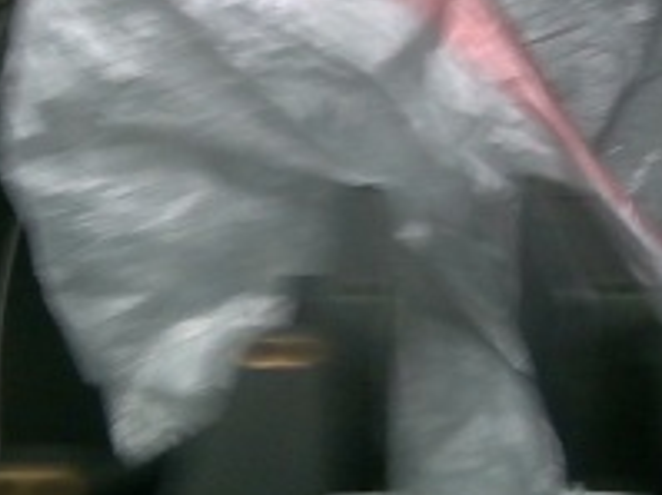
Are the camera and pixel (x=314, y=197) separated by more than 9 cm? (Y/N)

Y

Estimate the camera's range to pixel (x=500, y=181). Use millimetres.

112 mm

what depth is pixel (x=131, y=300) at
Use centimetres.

11.8 cm

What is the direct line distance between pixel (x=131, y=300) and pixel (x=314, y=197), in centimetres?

3.3 cm

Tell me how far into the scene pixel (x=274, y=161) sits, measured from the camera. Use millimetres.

118 mm

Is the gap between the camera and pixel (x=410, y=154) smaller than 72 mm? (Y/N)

N

